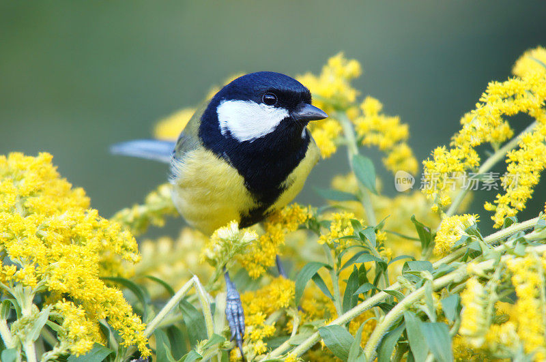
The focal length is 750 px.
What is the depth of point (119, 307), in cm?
16.8
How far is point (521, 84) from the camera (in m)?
0.18
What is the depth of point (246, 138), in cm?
21.7
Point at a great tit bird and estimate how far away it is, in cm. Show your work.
Location: (239, 159)
Edges: (233, 337), (276, 73)
Size in the image = sqrt((276 - 233)**2 + (337 - 73)**2) = 267 px
Real size ~ 7.8 cm
Depth = focal length * real size / size in the image = 750 * 7.8 / 267 = 21.9 cm
